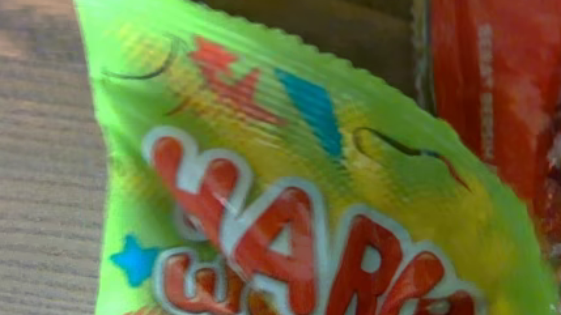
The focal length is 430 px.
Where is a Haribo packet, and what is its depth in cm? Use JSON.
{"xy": [313, 220], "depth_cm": 8.1}
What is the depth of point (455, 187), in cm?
8.3
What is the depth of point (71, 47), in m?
0.092
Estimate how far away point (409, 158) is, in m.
0.082
